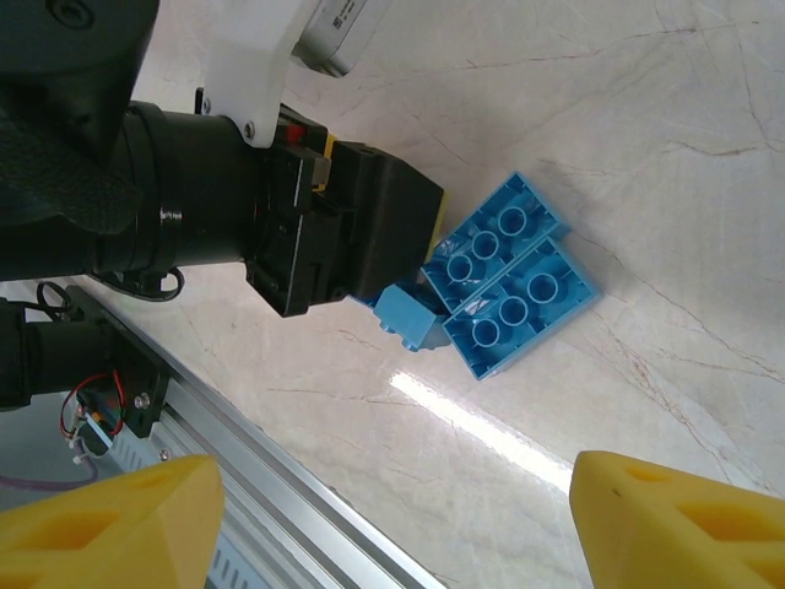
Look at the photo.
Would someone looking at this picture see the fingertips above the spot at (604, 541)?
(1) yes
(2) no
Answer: (1)
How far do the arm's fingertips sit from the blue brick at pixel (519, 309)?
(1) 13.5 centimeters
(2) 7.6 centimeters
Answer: (1)
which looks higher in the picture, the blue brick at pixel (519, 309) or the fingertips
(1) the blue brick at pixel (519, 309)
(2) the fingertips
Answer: (1)
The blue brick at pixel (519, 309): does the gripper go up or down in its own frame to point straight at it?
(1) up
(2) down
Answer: (2)
